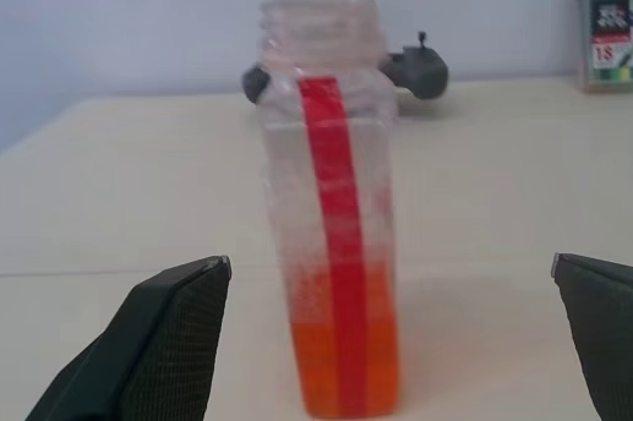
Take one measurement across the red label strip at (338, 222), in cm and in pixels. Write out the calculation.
Physical size ≈ 13.5 cm
Endpoints: (320, 78), (363, 415)
Apparent size = √((363 - 320)² + (415 - 78)²) = 340 px
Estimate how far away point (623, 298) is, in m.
0.077
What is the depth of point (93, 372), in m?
0.061
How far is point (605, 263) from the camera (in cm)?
8.7
